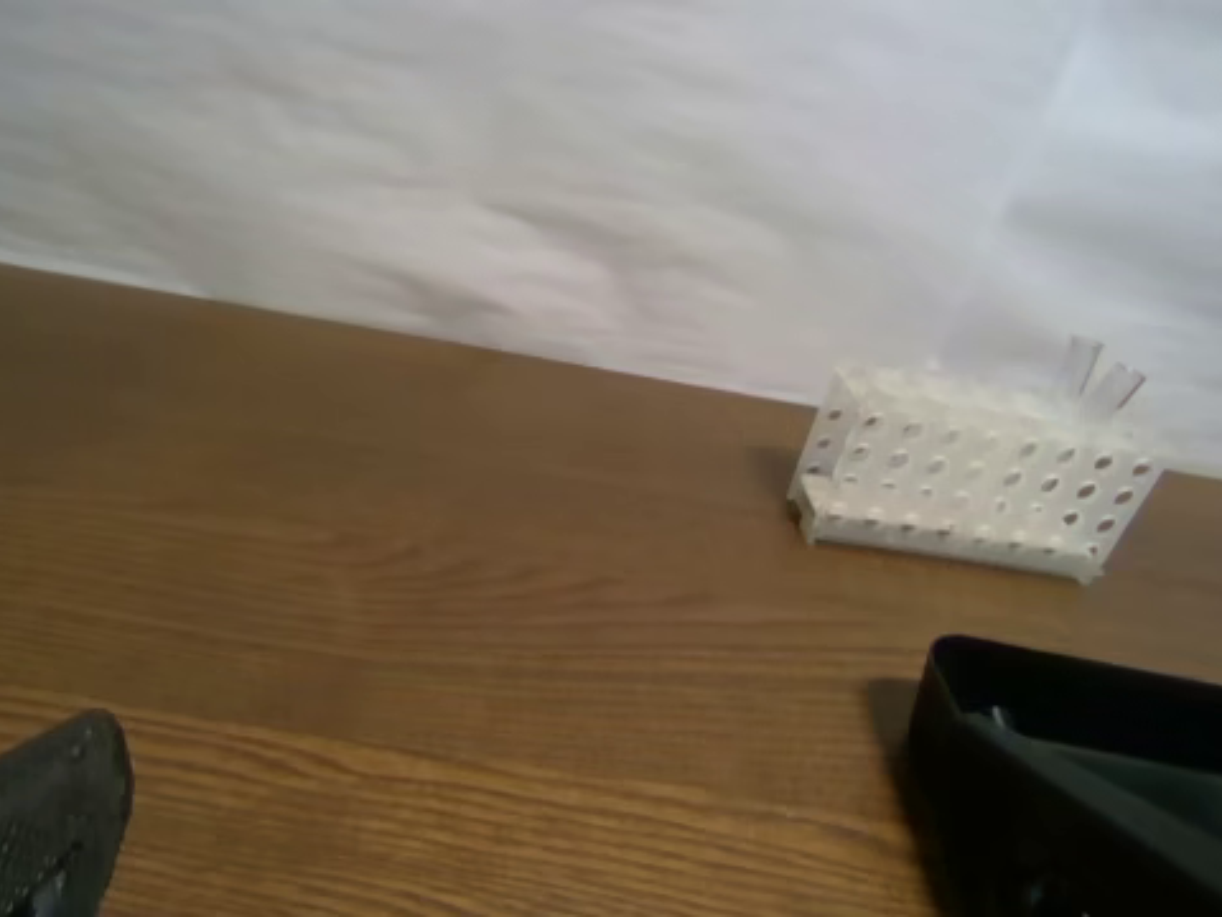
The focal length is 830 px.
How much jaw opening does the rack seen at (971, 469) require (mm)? 101
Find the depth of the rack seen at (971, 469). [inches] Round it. 18
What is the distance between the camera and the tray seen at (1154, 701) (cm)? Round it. 35
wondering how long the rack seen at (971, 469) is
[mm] 189
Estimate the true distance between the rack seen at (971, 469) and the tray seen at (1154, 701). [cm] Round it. 15
